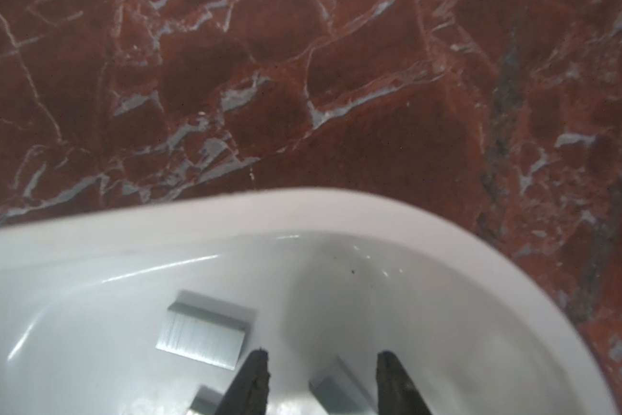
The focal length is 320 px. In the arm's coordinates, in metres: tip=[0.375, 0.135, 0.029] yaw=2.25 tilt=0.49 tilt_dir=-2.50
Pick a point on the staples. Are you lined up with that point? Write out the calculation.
Staples: at (340, 391)
Going straight down, the gripper lands at: (313, 342)
Offset right in the image ≈ 0.009 m
Offset up in the image ≈ -0.015 m
Image right, in the arm's axes = (cos(yaw), sin(yaw)) = (cos(2.25), sin(2.25)) = (-0.628, 0.778)
Image up, in the arm's axes = (-sin(yaw), cos(yaw)) = (-0.778, -0.628)
Move = offset right × image right + offset up × image up = 0.009 × (-0.628, 0.778) + (-0.015) × (-0.778, -0.628) = (0.006, 0.016) m
New position = tip + move = (0.375, 0.135) + (0.006, 0.016) = (0.381, 0.151) m
Distance to move = √(0.006² + 0.016²) = 0.017 m
Lined up (within 0.02 m)? 0.017 < 0.02, so yes
